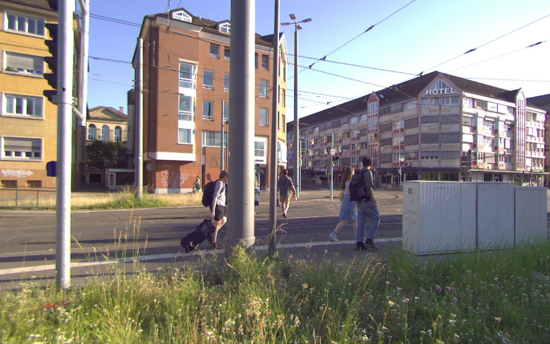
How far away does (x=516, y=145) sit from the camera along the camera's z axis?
6419 cm

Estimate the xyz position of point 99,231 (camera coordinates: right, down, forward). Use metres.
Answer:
(-4.43, 1.44, 8.41)

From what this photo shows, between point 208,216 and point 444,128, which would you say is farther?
point 444,128

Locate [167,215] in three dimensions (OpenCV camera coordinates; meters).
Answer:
(-3.94, 1.53, 12.13)

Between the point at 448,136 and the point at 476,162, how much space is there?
7.73 meters

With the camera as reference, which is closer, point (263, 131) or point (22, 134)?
point (22, 134)

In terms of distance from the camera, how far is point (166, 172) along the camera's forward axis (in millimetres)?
34066

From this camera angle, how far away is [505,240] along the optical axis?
534 cm

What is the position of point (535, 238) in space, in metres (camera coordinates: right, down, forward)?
(4.49, 1.09, 5.54)

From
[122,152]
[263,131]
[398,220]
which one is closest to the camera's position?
[398,220]

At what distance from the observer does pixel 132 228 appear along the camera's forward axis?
8.82m

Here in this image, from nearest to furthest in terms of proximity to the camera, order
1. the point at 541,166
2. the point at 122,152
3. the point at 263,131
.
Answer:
the point at 263,131, the point at 122,152, the point at 541,166

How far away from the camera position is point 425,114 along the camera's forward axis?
57.3m

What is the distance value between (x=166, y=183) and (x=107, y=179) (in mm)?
11193

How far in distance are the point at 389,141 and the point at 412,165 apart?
732 centimetres

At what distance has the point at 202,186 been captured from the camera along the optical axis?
21.3 ft

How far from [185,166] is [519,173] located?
218 ft

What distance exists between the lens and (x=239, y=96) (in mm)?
4427

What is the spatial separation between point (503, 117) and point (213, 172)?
7230 cm

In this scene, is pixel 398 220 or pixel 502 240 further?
pixel 502 240

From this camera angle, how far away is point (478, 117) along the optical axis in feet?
191

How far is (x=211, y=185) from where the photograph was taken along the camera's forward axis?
640 centimetres

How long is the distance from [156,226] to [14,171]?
25190 mm
